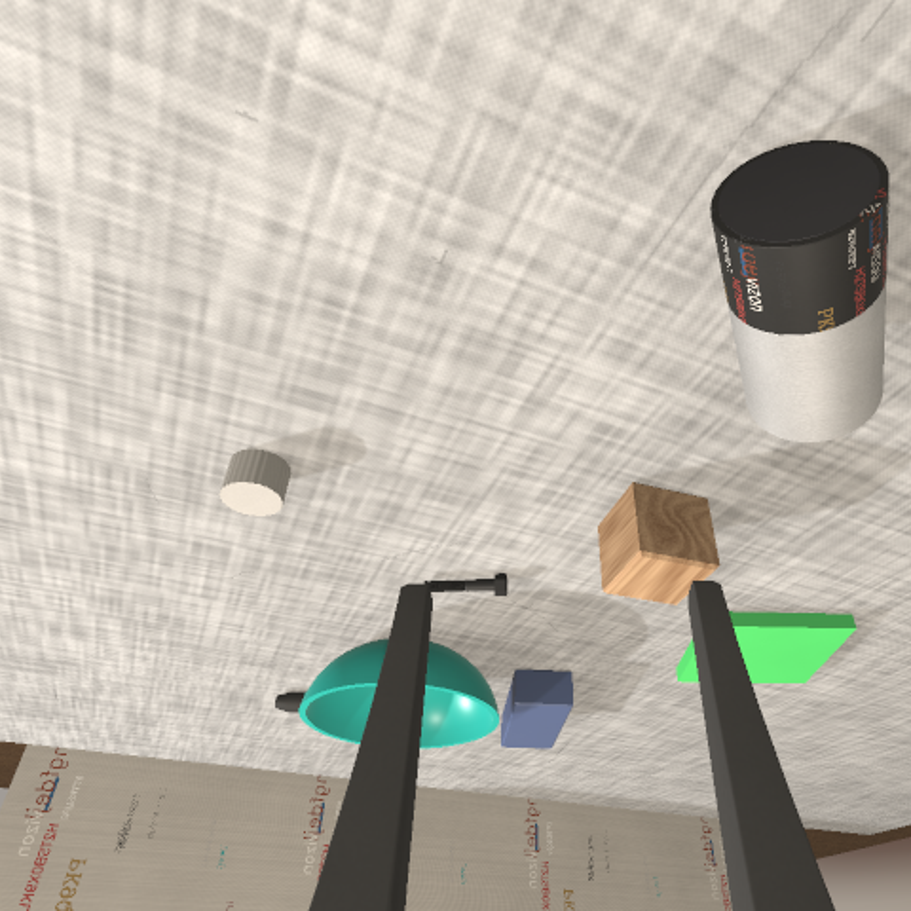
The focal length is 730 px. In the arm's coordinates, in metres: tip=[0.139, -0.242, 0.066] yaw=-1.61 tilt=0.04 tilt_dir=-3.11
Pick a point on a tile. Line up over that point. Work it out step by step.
Tile: at (780, 644)
Where the gripper would land: (551, 306)
Offset right in the image ≈ 0.107 m
Offset up in the image ≈ -0.195 m
Image right, in the arm's axes = (cos(yaw), sin(yaw)) = (cos(-1.61), sin(-1.61)) = (-0.039, -0.999)
Image up, in the arm's axes = (-sin(yaw), cos(yaw)) = (0.999, -0.039)
Move = offset right × image right + offset up × image up = 0.107 × (-0.039, -0.999) + (-0.195) × (0.999, -0.039) = (-0.199, -0.099) m
Target = tip + move = (0.139, -0.242) + (-0.199, -0.099) = (-0.060, -0.341) m
Length of the move = √((-0.199)² + (-0.099)²) = 0.222 m
Lined up before moving (within 0.02 m)? 0.222 ≥ 0.02, so no
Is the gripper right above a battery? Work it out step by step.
Battery: at (807, 285)
Where the gripper would land: (551, 306)
Offset right in the image ≈ 0.048 m
Offset up in the image ≈ 0.033 m
Image right, in the arm's axes = (cos(yaw), sin(yaw)) = (cos(-1.61), sin(-1.61)) = (-0.039, -0.999)
Image up, in the arm's axes = (-sin(yaw), cos(yaw)) = (0.999, -0.039)
Move = offset right × image right + offset up × image up = 0.048 × (-0.039, -0.999) + 0.033 × (0.999, -0.039) = (0.031, -0.049) m
Target = tip + move = (0.139, -0.242) + (0.031, -0.049) = (0.170, -0.291) m
Length of the move = √(0.031² + (-0.049)²) = 0.058 m
Lined up (within 0.02 m)? 0.058 ≥ 0.02, so no
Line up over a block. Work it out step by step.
Block: at (655, 543)
Where the gripper would land: (551, 306)
Offset right in the image ≈ 0.033 m
Offset up in the image ≈ -0.077 m
Image right, in the arm's axes = (cos(yaw), sin(yaw)) = (cos(-1.61), sin(-1.61)) = (-0.039, -0.999)
Image up, in the arm's axes = (-sin(yaw), cos(yaw)) = (0.999, -0.039)
Move = offset right × image right + offset up × image up = 0.033 × (-0.039, -0.999) + (-0.077) × (0.999, -0.039) = (-0.078, -0.030) m
Target = tip + move = (0.139, -0.242) + (-0.078, -0.030) = (0.061, -0.272) m
Length of the move = √((-0.078)² + (-0.030)²) = 0.084 m
Lined up before moving (within 0.02 m)? 0.084 ≥ 0.02, so no
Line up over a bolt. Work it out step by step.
Bolt: at (471, 585)
Where the gripper would land: (551, 306)
Offset right in the image ≈ -0.032 m
Offset up in the image ≈ -0.139 m
Image right, in the arm's axes = (cos(yaw), sin(yaw)) = (cos(-1.61), sin(-1.61)) = (-0.039, -0.999)
Image up, in the arm's axes = (-sin(yaw), cos(yaw)) = (0.999, -0.039)
Move = offset right × image right + offset up × image up = -0.032 × (-0.039, -0.999) + (-0.139) × (0.999, -0.039) = (-0.138, 0.037) m
Target = tip + move = (0.139, -0.242) + (-0.138, 0.037) = (0.001, -0.205) m
Length of the move = √((-0.138)² + 0.037²) = 0.143 m
Lined up before moving (within 0.02 m)? 0.143 ≥ 0.02, so no
